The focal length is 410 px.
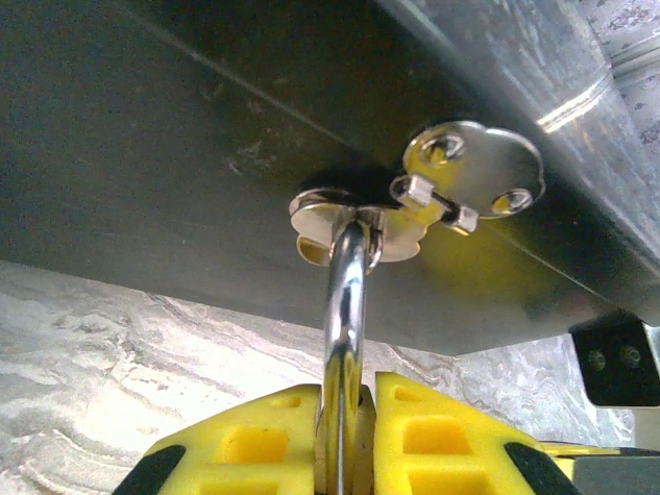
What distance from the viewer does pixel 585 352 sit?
0.617ft

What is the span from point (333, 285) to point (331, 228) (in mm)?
14

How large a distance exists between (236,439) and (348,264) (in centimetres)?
3.5

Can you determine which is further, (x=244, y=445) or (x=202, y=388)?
(x=202, y=388)

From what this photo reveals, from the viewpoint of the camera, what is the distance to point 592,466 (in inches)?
4.90

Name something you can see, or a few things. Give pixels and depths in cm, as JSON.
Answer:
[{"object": "silver hasp", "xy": [356, 213], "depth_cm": 7.2}, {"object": "padlock", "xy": [345, 299], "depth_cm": 6.7}]

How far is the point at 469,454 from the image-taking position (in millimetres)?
60

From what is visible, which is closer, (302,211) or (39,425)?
(302,211)

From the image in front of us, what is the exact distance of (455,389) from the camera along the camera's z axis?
0.22 metres

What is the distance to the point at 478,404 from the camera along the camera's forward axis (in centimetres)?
23.2

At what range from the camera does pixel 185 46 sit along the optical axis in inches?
1.91

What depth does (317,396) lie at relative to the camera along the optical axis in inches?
3.06

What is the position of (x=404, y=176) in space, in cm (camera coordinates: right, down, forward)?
(1.2, -1.1, 6.5)

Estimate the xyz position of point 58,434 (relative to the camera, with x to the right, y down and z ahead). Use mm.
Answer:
(-71, 49, 106)

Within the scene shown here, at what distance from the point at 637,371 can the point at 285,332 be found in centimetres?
14.7

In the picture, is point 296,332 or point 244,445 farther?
point 296,332

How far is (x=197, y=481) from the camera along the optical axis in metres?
0.06

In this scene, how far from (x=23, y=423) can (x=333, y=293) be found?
9.2cm
